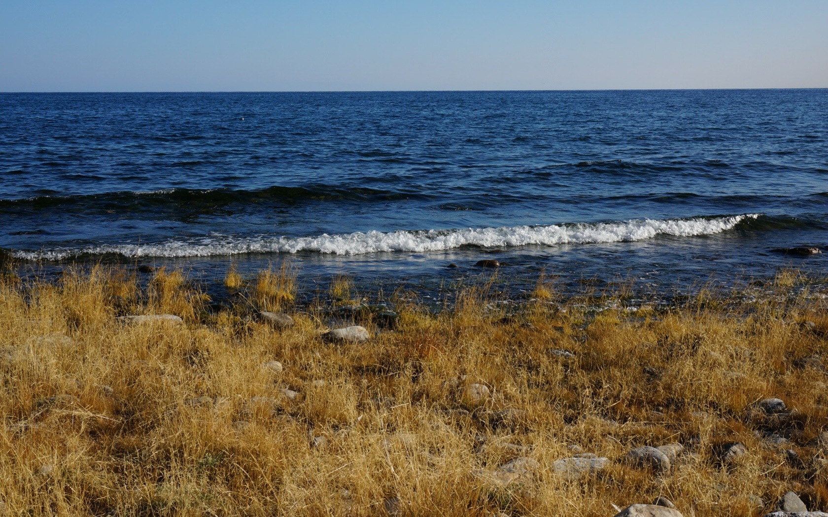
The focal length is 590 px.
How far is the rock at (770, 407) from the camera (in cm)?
588.3
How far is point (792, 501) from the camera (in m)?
4.102
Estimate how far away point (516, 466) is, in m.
4.418
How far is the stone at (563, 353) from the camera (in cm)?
755.5
